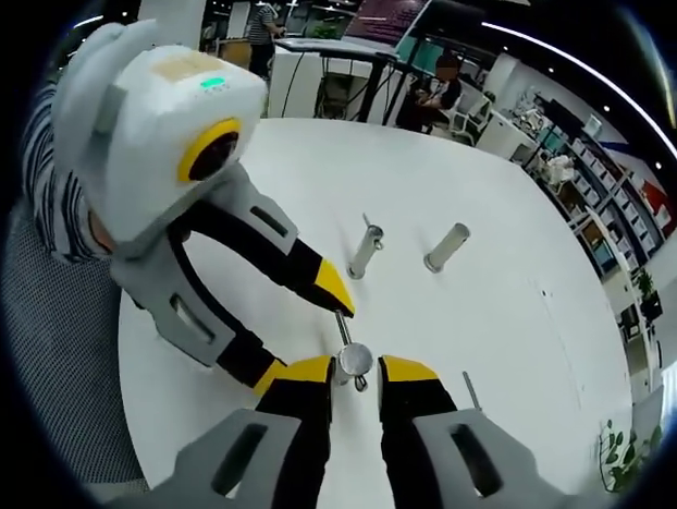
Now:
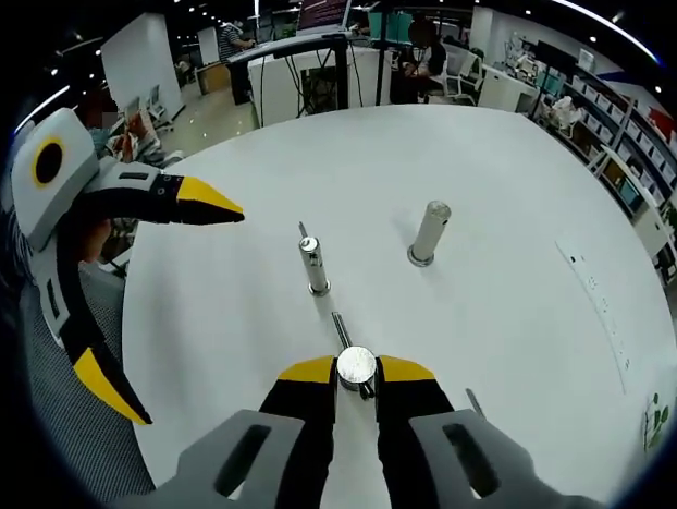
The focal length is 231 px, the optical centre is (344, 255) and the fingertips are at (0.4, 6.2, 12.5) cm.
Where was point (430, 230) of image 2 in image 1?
[449, 245]
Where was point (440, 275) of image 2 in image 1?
[446, 282]
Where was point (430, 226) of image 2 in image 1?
[451, 241]
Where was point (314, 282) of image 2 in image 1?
[355, 265]
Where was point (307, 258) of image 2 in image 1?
[369, 242]
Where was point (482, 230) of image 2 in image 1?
[479, 256]
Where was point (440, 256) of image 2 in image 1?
[447, 268]
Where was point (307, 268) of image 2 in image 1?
[361, 250]
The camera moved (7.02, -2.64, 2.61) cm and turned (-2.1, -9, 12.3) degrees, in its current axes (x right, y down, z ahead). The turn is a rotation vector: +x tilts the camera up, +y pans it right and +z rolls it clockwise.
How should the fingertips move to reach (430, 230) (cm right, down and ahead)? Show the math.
Match in image 1: (449, 245)
Lens distortion: too large to triangulate
Estimated depth: about 17.6 cm
Right of the camera: about 6.9 cm
Down from the camera: about -2.0 cm
From the fingertips = (right, down, depth) - fingertips = (6.9, -2.0, 17.6) - (0.4, 6.2, 12.5) = (6.5, -8.2, 5.1) cm
Would closing now pinch that exact spot? no
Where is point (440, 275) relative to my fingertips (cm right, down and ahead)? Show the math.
Match in image 1: (446, 282)
Lens distortion: too large to triangulate
Estimated depth: about 20.5 cm
Right of the camera: about 9.1 cm
Down from the camera: about 1.9 cm
From the fingertips = (right, down, depth) - fingertips = (9.1, 1.9, 20.5) - (0.4, 6.2, 12.5) = (8.7, -4.3, 8.0) cm
Would closing now pinch that exact spot? no
